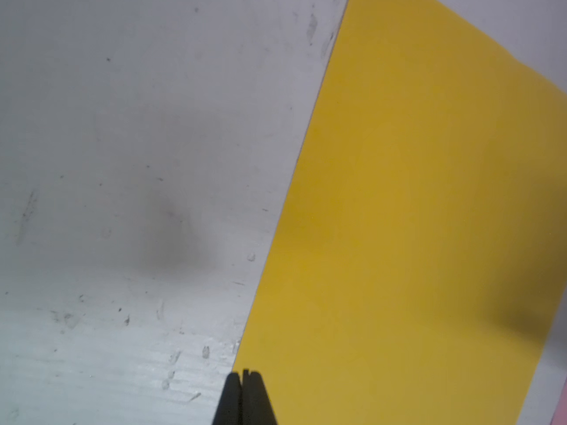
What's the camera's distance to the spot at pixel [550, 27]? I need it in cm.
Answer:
around 18.7 centimetres
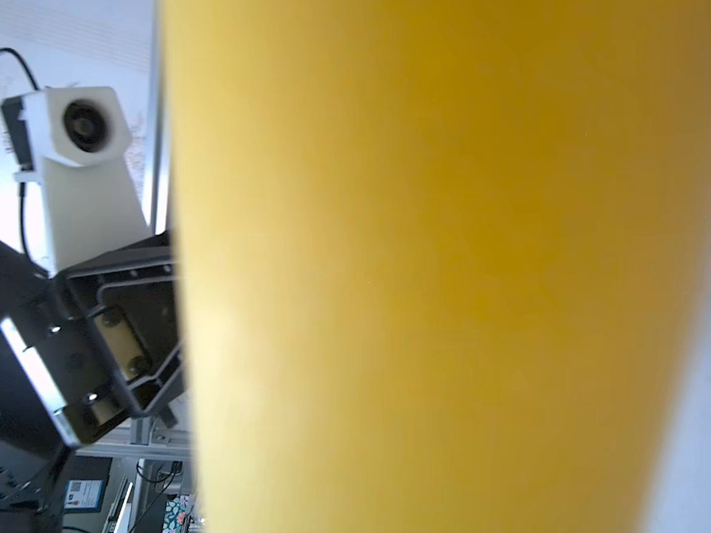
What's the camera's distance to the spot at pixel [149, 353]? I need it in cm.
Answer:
around 17.0 centimetres
